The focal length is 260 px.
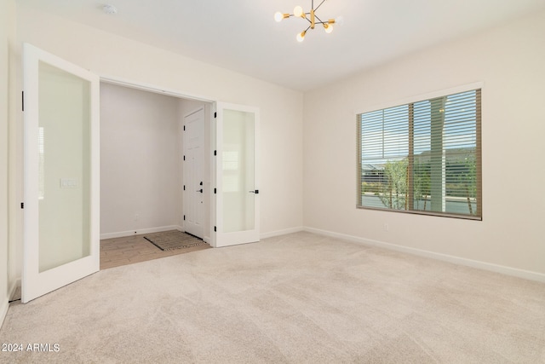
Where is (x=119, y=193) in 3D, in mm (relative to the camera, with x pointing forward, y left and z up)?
(5516, 3194, -231)

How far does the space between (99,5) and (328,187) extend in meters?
4.48

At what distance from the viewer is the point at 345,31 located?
342 centimetres

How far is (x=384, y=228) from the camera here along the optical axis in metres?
4.54

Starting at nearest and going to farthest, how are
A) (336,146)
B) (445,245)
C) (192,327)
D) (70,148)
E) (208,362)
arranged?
(208,362), (192,327), (70,148), (445,245), (336,146)

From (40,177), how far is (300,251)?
138 inches

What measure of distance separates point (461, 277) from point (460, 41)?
3.13 meters

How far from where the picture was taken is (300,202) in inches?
235

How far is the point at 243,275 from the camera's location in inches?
128

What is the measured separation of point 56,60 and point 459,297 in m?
4.87

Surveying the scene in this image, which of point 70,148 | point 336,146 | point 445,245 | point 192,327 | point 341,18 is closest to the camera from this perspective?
point 192,327

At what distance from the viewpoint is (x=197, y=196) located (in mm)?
5496

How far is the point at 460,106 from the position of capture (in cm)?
372

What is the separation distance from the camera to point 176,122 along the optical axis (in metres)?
6.34

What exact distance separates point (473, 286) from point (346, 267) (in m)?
1.39

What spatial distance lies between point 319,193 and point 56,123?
4427mm

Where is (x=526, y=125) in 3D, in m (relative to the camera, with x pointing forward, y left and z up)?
(3.16, -3.04, 0.67)

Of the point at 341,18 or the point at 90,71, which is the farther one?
the point at 90,71

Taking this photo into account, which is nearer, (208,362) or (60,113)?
(208,362)

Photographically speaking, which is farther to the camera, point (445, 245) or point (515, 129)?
point (445, 245)

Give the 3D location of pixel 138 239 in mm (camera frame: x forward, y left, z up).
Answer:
(5172, 2627, -1134)

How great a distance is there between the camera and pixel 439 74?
384cm

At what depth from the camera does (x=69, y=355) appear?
1.77 m
